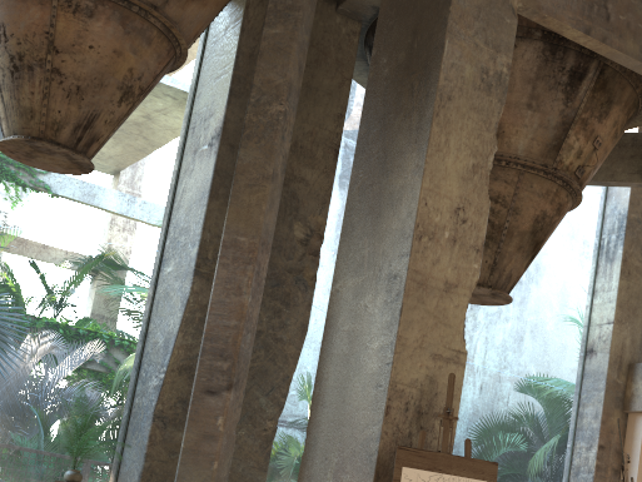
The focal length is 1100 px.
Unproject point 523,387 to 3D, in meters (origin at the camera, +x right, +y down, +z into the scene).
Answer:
(10.36, 7.48, 55.42)

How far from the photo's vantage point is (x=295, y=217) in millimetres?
11448

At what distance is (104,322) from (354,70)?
37.9 meters

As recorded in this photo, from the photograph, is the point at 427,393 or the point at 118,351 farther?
the point at 118,351

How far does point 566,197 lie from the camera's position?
11.7m

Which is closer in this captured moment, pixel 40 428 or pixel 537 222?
pixel 537 222

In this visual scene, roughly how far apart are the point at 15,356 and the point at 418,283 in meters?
35.6

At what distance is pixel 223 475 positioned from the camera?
849 cm

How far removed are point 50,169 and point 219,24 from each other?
2.96 metres

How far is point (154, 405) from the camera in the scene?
10750 mm

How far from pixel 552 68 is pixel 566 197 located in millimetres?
1405

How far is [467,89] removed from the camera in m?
8.27

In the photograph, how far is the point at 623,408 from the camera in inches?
613

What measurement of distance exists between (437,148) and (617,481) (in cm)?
901

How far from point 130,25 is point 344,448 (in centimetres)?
403

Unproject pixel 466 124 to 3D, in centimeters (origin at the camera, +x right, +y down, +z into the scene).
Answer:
(108, -85, 821)

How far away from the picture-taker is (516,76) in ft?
36.4

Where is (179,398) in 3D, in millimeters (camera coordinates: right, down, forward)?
(-1395, 1560, 10815)

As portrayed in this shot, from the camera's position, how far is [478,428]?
187ft

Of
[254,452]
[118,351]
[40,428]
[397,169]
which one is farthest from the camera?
[118,351]

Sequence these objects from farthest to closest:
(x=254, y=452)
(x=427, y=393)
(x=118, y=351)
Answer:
(x=118, y=351) > (x=254, y=452) > (x=427, y=393)

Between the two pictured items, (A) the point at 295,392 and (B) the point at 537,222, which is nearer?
(B) the point at 537,222

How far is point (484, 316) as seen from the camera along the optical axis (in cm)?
5836
